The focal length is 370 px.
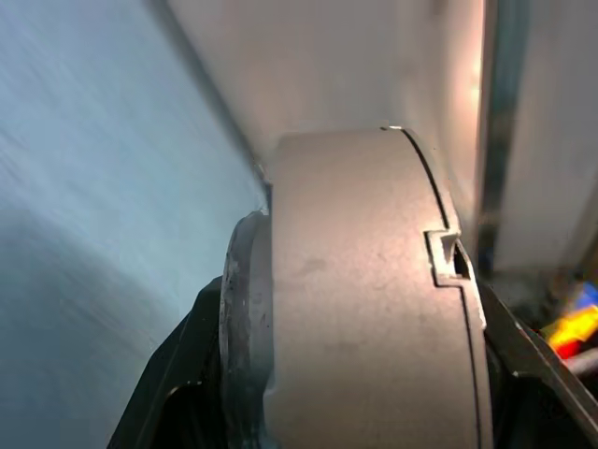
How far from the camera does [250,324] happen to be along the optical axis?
0.06 m

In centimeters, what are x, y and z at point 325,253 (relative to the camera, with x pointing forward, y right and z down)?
(6.2, 0.4, 0.4)

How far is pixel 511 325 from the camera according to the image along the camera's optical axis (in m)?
0.07

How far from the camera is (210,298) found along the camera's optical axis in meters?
0.08

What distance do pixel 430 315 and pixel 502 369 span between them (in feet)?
0.05

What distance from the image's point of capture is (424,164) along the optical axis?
0.234 ft

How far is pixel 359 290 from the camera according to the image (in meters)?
0.06

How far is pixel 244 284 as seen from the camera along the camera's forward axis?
67mm

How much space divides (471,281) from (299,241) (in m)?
0.03

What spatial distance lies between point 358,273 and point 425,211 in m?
0.02

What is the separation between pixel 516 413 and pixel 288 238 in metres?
0.05

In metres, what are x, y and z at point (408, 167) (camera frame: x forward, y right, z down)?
(0.070, 0.021, -0.012)

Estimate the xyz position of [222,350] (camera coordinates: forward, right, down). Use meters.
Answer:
(0.066, -0.014, 0.021)

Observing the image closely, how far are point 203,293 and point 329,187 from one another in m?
0.04

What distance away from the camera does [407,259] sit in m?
0.06

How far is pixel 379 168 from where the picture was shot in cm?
7.0

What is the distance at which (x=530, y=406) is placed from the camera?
61 mm
